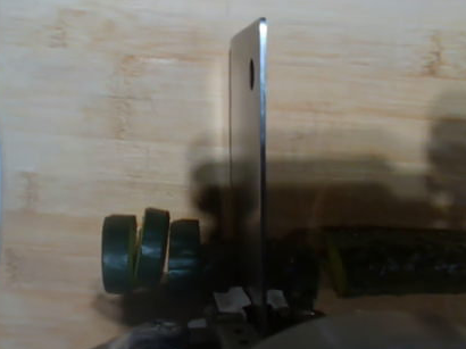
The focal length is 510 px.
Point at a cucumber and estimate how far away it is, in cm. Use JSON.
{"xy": [119, 224], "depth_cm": 23.4}
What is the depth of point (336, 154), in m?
0.25
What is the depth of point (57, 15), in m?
0.24
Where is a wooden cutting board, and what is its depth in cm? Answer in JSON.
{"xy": [392, 58], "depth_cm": 23.8}
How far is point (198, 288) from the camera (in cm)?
22.6
